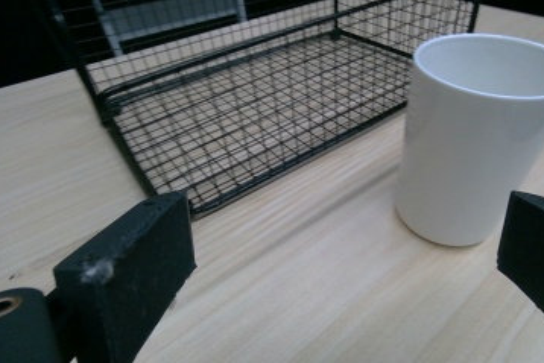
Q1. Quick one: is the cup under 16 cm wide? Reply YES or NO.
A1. YES

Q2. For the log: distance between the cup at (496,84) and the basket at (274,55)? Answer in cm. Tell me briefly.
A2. It's about 29.4 cm.

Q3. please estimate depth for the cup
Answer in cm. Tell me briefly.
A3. 18.5 cm, roughly.

